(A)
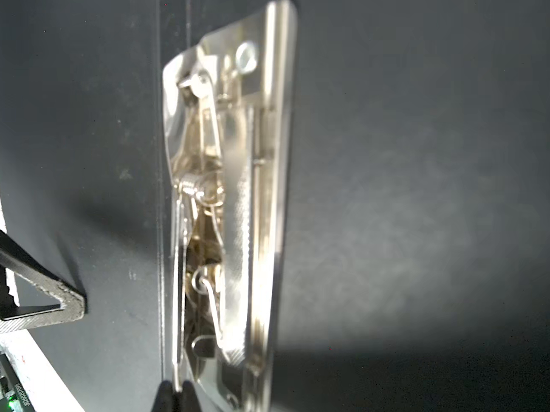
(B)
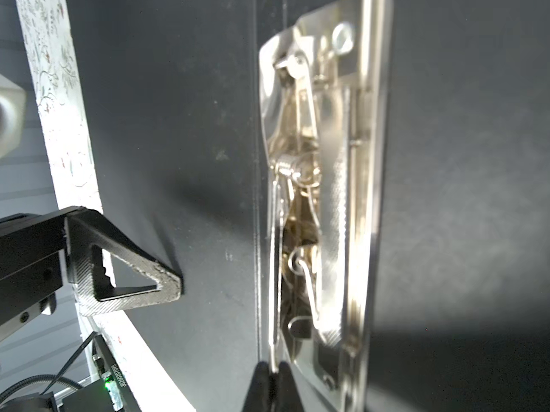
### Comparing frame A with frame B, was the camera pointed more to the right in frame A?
Yes.

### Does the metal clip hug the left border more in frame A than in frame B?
Yes.

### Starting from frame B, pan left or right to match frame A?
Right.

